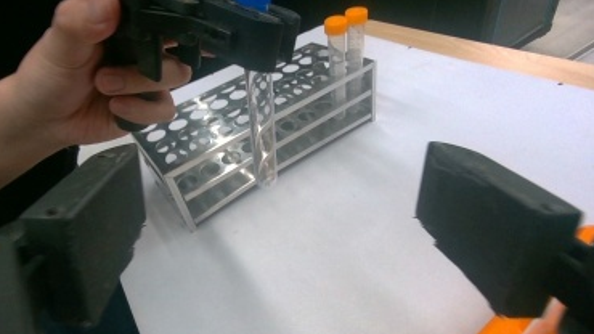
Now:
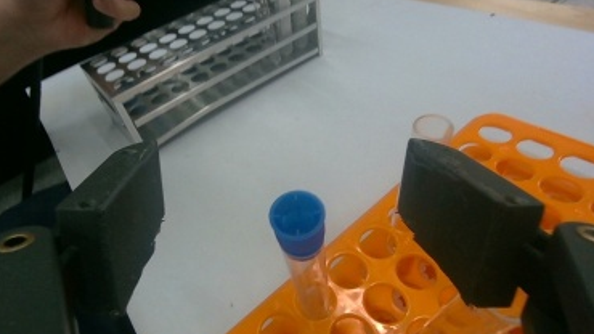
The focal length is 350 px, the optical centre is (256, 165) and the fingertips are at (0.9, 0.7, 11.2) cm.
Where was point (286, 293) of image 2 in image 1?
out of view
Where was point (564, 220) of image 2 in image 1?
out of view
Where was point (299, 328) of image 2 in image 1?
out of view
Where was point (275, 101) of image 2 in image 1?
[326, 171]
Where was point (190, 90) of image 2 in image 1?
[241, 162]
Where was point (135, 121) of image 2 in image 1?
[185, 195]
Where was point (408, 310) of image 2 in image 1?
out of view
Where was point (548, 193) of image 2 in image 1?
out of view
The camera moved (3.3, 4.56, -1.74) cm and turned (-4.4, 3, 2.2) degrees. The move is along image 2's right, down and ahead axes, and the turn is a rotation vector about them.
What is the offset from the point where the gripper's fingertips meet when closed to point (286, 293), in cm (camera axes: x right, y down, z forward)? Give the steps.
Same point in image 1: out of view, so can't triangulate
Depth ≈ 17.0 cm
Right of the camera = (x - centre x) × depth / focal length = (286 - 256) × 17.0 / 350 = 1.5 cm
Down from the camera = (y - centre y) × depth / focal length = (293 - 165) × 17.0 / 350 = 6.2 cm
From the fingertips = (right, down, depth) - fingertips = (1.5, 6.2, 17.0) - (0.9, 0.7, 11.2) = (0.6, 5.5, 5.8) cm
Would the fingertips close on that exact spot? no
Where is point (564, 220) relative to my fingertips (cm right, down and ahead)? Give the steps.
Same point in image 1: out of view, so can't triangulate
Depth ≈ 16.8 cm
Right of the camera = (x - centre x) × depth / focal length = (564 - 256) × 16.8 / 350 = 14.8 cm
Down from the camera = (y - centre y) × depth / focal length = (220 - 165) × 16.8 / 350 = 2.6 cm
From the fingertips = (right, down, depth) - fingertips = (14.8, 2.6, 16.8) - (0.9, 0.7, 11.2) = (13.9, 1.9, 5.6) cm
Would the fingertips close on that exact spot? no
